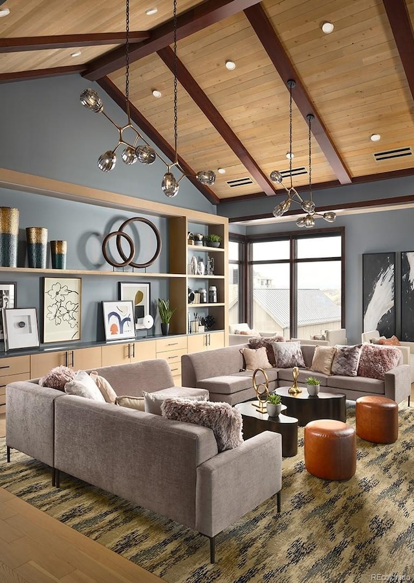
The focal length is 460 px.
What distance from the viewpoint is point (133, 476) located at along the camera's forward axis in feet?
8.98

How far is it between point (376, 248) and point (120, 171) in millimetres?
5035

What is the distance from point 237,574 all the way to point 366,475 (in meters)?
1.65

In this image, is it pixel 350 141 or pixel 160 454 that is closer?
pixel 160 454

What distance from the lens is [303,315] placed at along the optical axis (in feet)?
32.2

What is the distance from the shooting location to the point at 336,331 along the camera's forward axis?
8.59 m

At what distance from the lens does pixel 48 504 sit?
303 centimetres

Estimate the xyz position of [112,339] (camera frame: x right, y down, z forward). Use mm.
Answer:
(-1337, 680, 6516)

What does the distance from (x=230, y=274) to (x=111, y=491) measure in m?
7.54

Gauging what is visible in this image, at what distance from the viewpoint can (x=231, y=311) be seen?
10242 mm

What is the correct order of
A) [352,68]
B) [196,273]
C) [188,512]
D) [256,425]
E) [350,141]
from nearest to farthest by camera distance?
[188,512] < [256,425] < [352,68] < [350,141] < [196,273]

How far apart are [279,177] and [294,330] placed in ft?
18.3

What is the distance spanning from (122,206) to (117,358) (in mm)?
2146

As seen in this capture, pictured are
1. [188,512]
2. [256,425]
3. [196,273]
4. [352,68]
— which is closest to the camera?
[188,512]

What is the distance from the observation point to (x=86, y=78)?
6.26m

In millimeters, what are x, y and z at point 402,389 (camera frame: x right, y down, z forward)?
(2224, 1118, 5266)

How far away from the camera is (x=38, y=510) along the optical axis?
2951 mm

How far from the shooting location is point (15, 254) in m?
5.20

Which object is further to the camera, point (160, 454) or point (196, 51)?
point (196, 51)

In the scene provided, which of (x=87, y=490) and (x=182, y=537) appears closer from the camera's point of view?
(x=182, y=537)

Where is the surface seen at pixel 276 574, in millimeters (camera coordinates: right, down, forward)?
(344, 1395, 2281)

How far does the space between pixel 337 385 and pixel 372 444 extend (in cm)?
129

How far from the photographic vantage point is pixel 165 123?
22.9 feet
